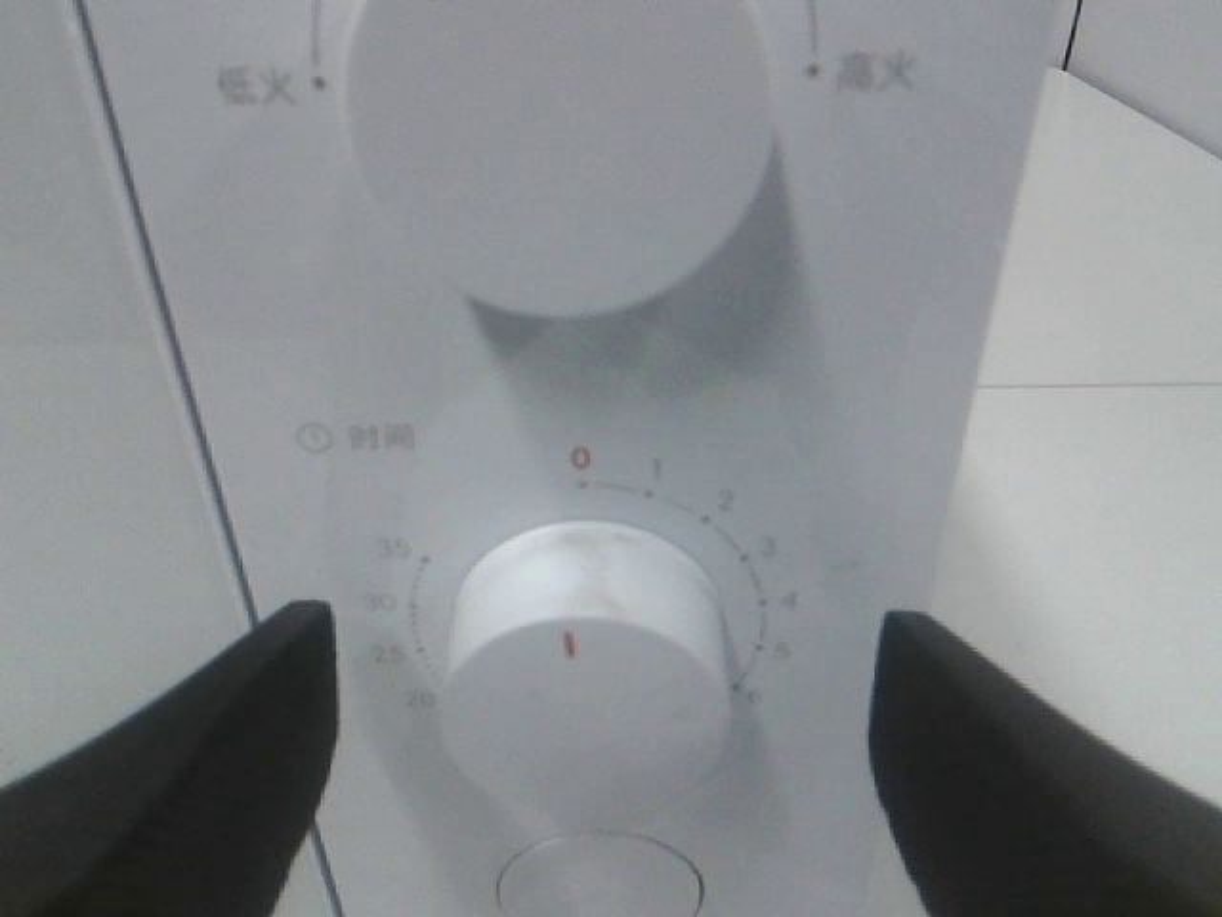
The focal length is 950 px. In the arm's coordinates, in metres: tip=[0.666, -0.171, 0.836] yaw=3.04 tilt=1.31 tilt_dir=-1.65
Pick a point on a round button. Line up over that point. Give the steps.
Round button: pixel (598, 881)
Going straight down, the gripper lands at: (613, 673)
Gap right in the image ≈ -0.006 m
Gap up in the image ≈ 0.007 m (measured parallel to the ground, though from here the point appears below the landing spot)
Image right, in the arm's axes = (cos(yaw), sin(yaw)) = (cos(3.04), sin(3.04)) = (-0.995, 0.101)
Image up, in the arm's axes = (-sin(yaw), cos(yaw)) = (-0.101, -0.995)
Move = gap right × image right + gap up × image up = -0.006 × (-0.995, 0.101) + 0.007 × (-0.101, -0.995) = (0.005, -0.008) m
Target = tip + move = (0.666, -0.171) + (0.005, -0.008) = (0.671, -0.179) m
Length of the move = √(0.005² + (-0.008)²) = 0.009 m
Lined up already (within 0.02 m)? 0.009 < 0.02, so yes
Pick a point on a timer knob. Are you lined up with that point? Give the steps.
Timer knob: pixel (594, 679)
Going straight down, the gripper lands at: (613, 673)
Gap right in the image ≈ -0.002 m
Gap up in the image ≈ -0.004 m
Image right, in the arm's axes = (cos(yaw), sin(yaw)) = (cos(3.04), sin(3.04)) = (-0.995, 0.101)
Image up, in the arm's axes = (-sin(yaw), cos(yaw)) = (-0.101, -0.995)
Move = gap right × image right + gap up × image up = -0.002 × (-0.995, 0.101) + (-0.004) × (-0.101, -0.995) = (0.002, 0.004) m
Target = tip + move = (0.666, -0.171) + (0.002, 0.004) = (0.668, -0.167) m
Length of the move = √(0.002² + 0.004²) = 0.004 m
Lined up (within 0.02 m)? 0.004 < 0.02, so yes
